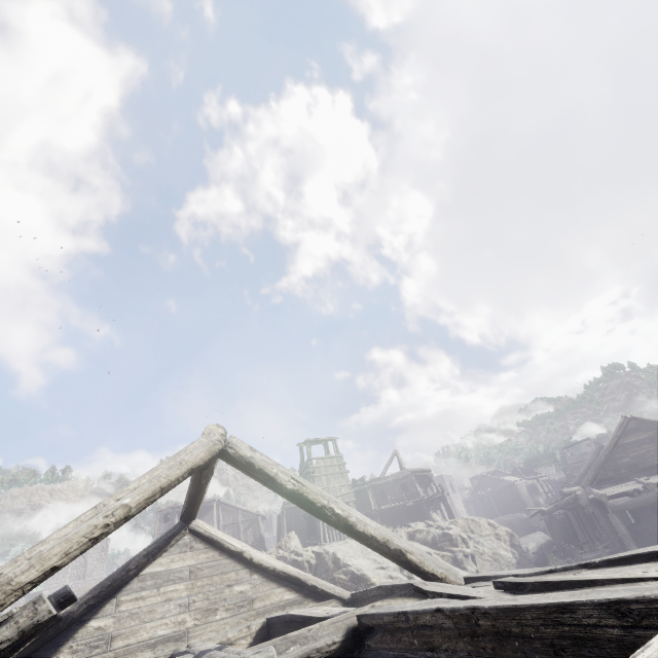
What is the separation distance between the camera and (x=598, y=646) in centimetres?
264

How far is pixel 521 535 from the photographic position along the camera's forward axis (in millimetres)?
42812

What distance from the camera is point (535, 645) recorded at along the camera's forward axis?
118 inches

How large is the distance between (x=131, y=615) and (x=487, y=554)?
23.2 metres

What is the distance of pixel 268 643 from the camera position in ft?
15.2

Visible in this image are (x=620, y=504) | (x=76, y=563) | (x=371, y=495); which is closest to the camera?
(x=620, y=504)

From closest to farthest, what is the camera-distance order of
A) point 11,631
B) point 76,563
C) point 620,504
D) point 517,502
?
point 11,631, point 620,504, point 76,563, point 517,502

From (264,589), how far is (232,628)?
40.8 inches

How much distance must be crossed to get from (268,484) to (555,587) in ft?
13.9

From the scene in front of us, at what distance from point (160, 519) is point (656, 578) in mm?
47809

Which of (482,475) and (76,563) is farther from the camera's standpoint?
(482,475)

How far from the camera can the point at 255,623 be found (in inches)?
313

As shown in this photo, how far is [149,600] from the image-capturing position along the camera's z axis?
24.6 feet

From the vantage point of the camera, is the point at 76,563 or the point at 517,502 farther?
the point at 517,502

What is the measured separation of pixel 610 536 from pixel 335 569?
1500 centimetres

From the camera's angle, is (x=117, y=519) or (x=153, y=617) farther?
(x=153, y=617)

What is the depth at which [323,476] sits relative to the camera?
28016mm

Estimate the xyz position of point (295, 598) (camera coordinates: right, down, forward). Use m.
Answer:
(-0.89, 7.20, 8.77)

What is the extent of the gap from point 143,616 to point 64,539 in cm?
508

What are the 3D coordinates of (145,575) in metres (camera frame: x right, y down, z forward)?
(-4.33, 5.81, 7.77)

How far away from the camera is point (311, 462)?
94.0 ft

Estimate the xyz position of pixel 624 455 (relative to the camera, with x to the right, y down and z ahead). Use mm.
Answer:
(17604, 7562, 19594)

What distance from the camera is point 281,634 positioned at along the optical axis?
7.21m
